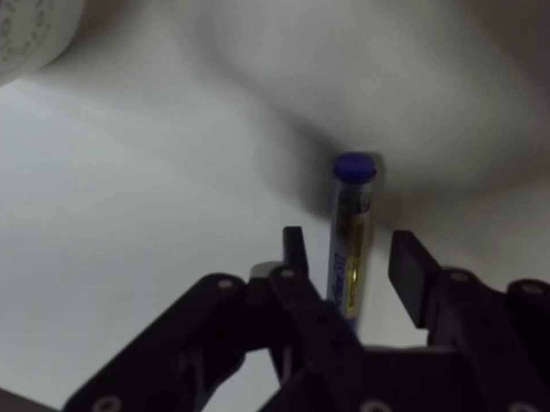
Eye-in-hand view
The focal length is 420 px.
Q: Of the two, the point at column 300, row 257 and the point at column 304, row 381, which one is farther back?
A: The point at column 300, row 257.
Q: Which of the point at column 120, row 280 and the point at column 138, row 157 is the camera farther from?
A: The point at column 120, row 280.
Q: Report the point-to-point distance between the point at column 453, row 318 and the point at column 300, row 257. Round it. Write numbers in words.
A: Five centimetres.
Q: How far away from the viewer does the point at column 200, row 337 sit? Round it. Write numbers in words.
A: Ten centimetres.
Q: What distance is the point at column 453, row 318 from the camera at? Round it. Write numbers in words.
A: Ten centimetres.
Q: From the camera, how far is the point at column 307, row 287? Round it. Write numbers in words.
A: Twelve centimetres.
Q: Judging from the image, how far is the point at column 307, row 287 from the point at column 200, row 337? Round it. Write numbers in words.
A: Three centimetres.
